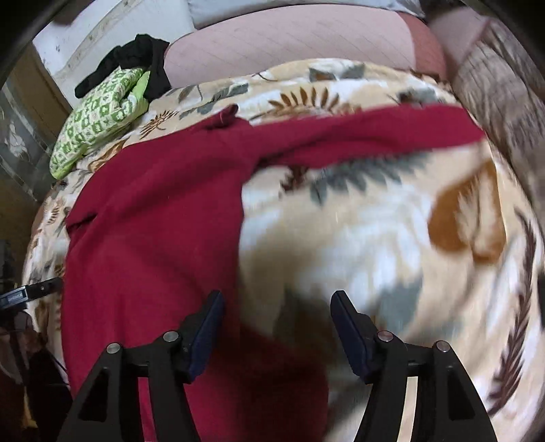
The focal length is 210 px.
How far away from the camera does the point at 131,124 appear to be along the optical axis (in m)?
0.44

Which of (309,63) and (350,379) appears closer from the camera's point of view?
(350,379)

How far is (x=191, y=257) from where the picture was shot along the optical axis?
0.18 m

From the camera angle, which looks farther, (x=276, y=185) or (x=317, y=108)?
(x=317, y=108)

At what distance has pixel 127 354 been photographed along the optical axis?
0.06m

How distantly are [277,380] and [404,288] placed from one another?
0.11 metres

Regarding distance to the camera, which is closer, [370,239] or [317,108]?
[370,239]

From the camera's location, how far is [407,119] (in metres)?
0.17

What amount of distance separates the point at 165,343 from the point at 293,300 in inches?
3.89

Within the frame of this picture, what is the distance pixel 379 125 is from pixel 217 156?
0.17m

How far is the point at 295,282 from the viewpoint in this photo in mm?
155

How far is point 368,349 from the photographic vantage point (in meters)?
0.07

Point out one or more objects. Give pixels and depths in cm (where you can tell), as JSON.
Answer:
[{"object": "black garment", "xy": [143, 51]}, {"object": "green patterned cloth", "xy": [99, 112]}, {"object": "blanket", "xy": [426, 255], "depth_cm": 13.6}, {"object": "pink cushion", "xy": [290, 37]}]

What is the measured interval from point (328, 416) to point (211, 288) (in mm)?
133

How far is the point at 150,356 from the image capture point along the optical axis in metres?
0.06

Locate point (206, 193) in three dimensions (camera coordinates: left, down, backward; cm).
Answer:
(6.9, -4.9, -20.4)

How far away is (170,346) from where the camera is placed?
6.8 centimetres

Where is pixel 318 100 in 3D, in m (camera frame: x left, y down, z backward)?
(-0.069, -0.221, -0.271)
